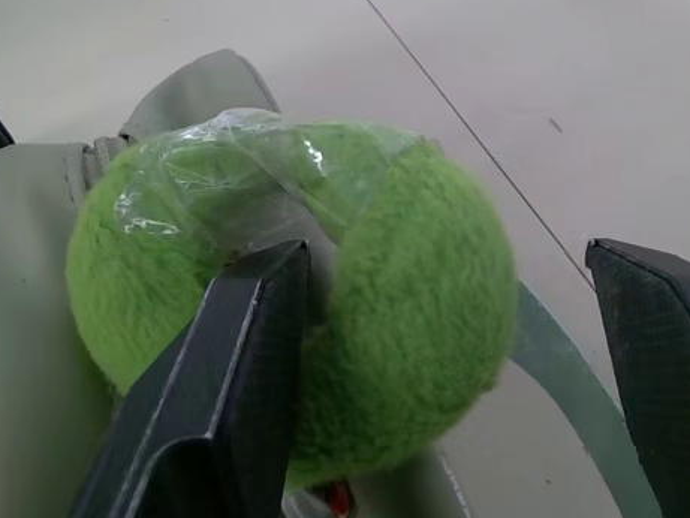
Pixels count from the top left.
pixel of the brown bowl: not in this picture
